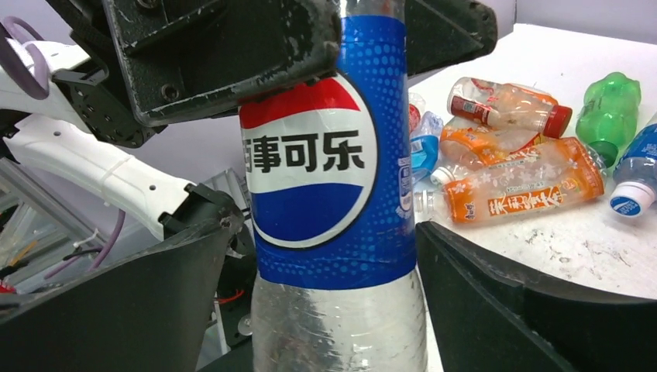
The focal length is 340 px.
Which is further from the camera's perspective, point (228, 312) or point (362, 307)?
point (228, 312)

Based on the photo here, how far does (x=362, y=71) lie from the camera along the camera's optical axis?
0.298ft

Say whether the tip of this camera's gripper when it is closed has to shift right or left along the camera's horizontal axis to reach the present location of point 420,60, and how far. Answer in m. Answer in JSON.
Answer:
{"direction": "right", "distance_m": 0.035}

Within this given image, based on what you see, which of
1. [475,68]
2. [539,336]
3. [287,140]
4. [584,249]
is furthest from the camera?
[475,68]

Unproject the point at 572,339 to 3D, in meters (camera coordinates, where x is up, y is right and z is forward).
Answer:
(-0.026, 0.041, 0.055)

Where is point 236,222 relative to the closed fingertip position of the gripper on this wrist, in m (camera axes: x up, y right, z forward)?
(-0.026, -0.103, 0.251)

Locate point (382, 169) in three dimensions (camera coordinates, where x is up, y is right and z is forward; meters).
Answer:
(0.005, 0.016, 0.097)

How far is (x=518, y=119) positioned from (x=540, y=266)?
0.187 m

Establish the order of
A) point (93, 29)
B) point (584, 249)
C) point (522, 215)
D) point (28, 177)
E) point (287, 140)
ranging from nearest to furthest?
1. point (287, 140)
2. point (93, 29)
3. point (584, 249)
4. point (522, 215)
5. point (28, 177)

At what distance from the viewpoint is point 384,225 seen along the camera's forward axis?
101 millimetres

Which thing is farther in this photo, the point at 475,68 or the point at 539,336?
the point at 475,68

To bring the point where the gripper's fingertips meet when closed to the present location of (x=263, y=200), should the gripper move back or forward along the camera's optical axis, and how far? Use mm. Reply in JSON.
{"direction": "back", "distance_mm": 47}

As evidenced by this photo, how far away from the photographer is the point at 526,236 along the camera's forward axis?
0.383 meters

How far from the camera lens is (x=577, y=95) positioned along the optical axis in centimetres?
52.8

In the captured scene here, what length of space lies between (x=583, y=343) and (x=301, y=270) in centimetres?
7.0

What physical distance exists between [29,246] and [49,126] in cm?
54.0

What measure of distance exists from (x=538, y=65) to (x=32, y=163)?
798 millimetres

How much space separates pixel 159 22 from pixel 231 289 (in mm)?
395

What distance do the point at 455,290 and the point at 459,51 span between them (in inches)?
2.91

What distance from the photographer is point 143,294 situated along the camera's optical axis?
8.2 cm

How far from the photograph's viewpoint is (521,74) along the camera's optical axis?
0.624 metres

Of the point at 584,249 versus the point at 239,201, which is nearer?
the point at 584,249

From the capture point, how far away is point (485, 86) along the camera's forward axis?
464mm

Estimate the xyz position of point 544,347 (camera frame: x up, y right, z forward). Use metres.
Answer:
(-0.030, 0.041, 0.062)

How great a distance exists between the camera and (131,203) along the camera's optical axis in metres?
0.374

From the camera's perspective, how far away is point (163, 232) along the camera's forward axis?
0.370 metres

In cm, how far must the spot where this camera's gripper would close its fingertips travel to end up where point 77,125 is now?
24.5
